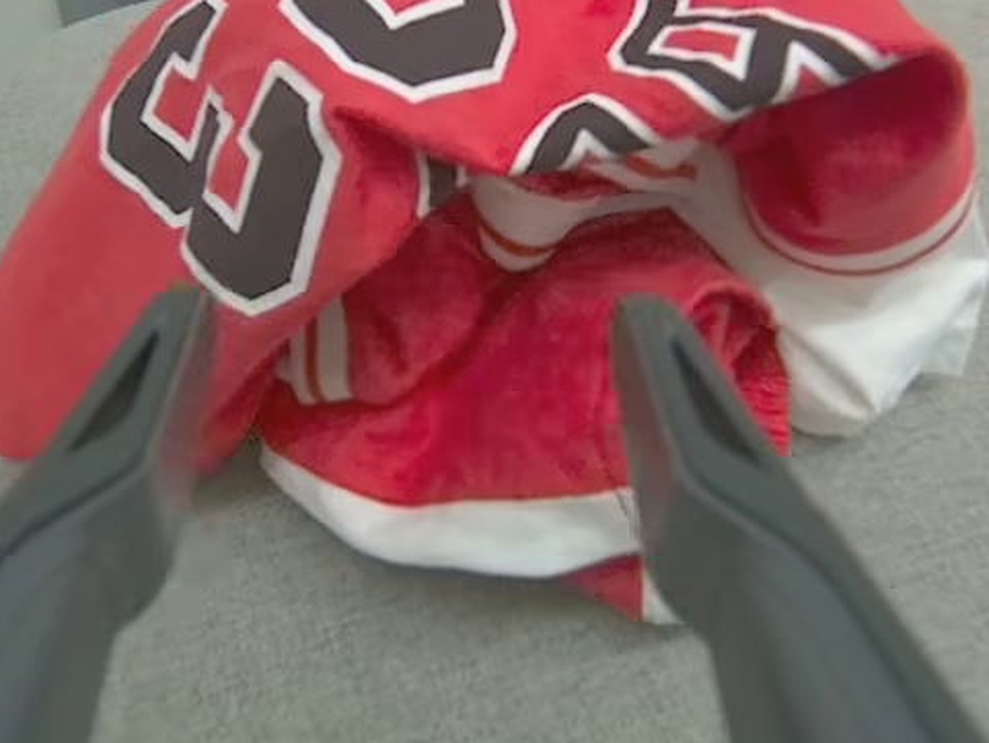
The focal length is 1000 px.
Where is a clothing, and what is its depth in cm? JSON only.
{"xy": [517, 97], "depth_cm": 16.2}
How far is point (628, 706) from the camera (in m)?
0.20
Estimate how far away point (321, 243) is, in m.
0.16
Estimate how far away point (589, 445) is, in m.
0.17
